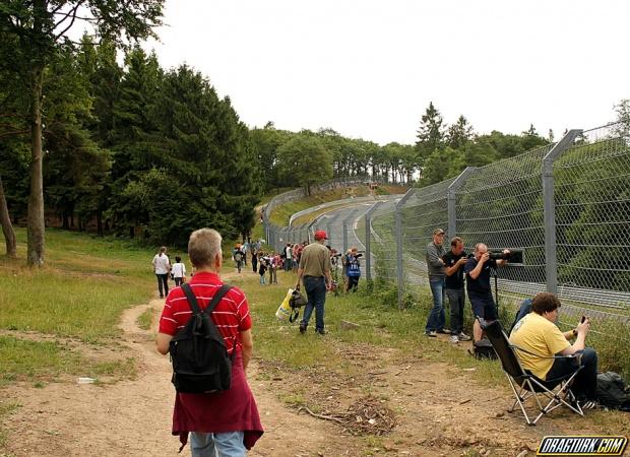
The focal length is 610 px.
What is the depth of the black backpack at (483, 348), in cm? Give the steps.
Opposite edges: (467, 351), (495, 351)
True size ≈ 34.6 cm
Size in the image = 495 − 467 = 28 px
Depth = focal length × true size / size in the image = 610 × 34.6 / 28 = 753.8 cm
